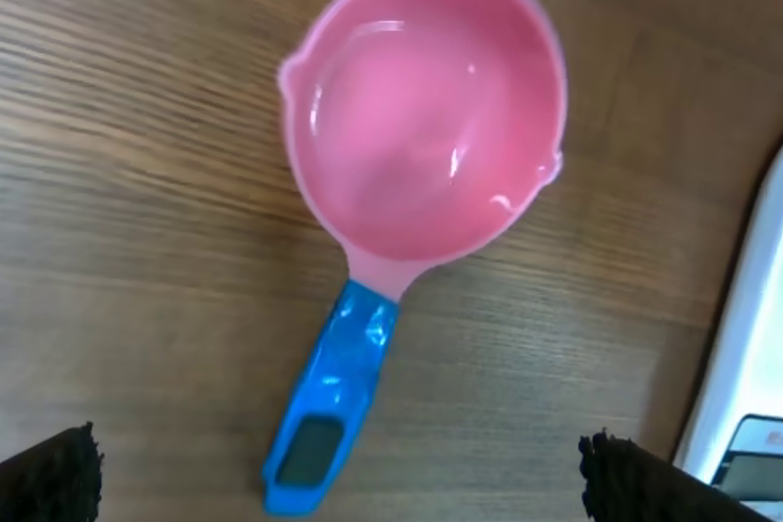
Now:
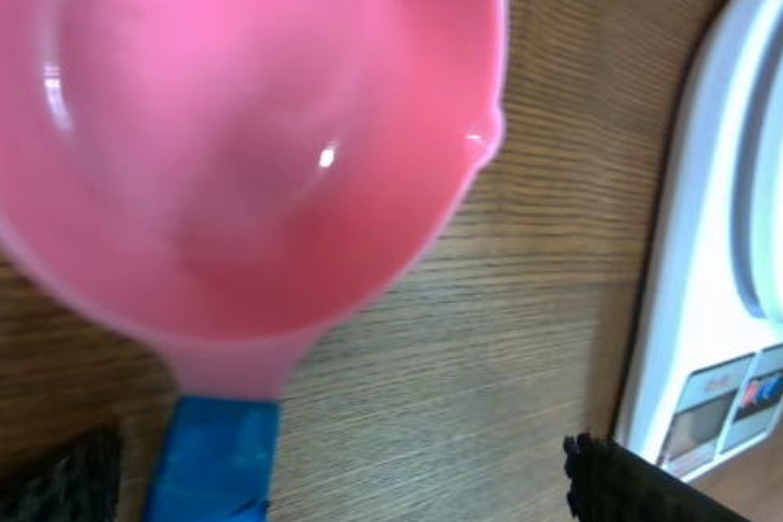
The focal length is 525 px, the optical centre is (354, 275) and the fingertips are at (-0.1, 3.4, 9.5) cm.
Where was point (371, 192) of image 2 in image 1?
[472, 194]
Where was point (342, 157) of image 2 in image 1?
[459, 173]
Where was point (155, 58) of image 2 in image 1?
[364, 108]
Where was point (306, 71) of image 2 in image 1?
[449, 125]
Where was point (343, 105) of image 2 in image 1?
[464, 144]
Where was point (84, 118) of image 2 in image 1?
[323, 132]
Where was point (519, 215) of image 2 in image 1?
[593, 247]
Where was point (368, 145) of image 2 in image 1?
[475, 168]
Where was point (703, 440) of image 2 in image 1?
[771, 498]
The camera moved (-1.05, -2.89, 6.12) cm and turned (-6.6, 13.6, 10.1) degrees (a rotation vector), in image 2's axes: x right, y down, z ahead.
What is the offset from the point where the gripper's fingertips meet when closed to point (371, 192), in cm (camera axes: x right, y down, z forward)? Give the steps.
In image 1: (472, 194)
Lens distortion: small
Without the rotation = (472, 194) rotated by (6.6, -13.6, -10.1) degrees = (326, 124)
Disparity in y = 124 − 192 = -68 px
Pixels from centre = 124 − 275 = -151 px
Depth = (focal length × move down − pixels from centre × move ahead) ÷ disparity = (525 × (-2.89) − (-151) × 6.12) ÷ (-68) = (-1517.25 − (-924.12)) ÷ (-68) = -593.13 ÷ (-68) = 8.7 cm
Right of the camera = (x − centre x) × depth ÷ focal length = (371 − 354) × 8.7 ÷ 525 = 0.3 cm
Down from the camera = (y − centre y) × depth ÷ focal length = (192 − 275) × 8.7 ÷ 525 = -1.4 cm
From the fingertips = (right, down, depth) − fingertips = (0.3, -1.4, 8.7) − (-0.1, 3.4, 9.5) = (0.4, -4.8, -0.8) cm
Between the fingers? no
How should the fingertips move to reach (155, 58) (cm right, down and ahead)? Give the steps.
In image 1: (364, 108)
Lens distortion: small
Without the rotation = (364, 108) rotated by (6.6, -13.6, -10.1) degrees = (198, 44)
Disparity in x = 198 − 155 = 43 px
Pixels from centre = 198 − 354 = -156 px
Depth = (focal length × move right − pixels from centre × move ahead) ÷ disparity = (525 × (-1.05) − (-156) × 6.12) ÷ 43 = (-551.25 − (-954.72)) ÷ 43 = 403.47 ÷ 43 = 9.4 cm
Right of the camera = (x − centre x) × depth ÷ focal length = (155 − 354) × 9.4 ÷ 525 = -3.6 cm
Down from the camera = (y − centre y) × depth ÷ focal length = (58 − 275) × 9.4 ÷ 525 = -3.9 cm
From the fingertips = (right, down, depth) − fingertips = (-3.6, -3.9, 9.4) − (-0.1, 3.4, 9.5) = (-3.5, -7.3, -0.1) cm
Between the fingers? no
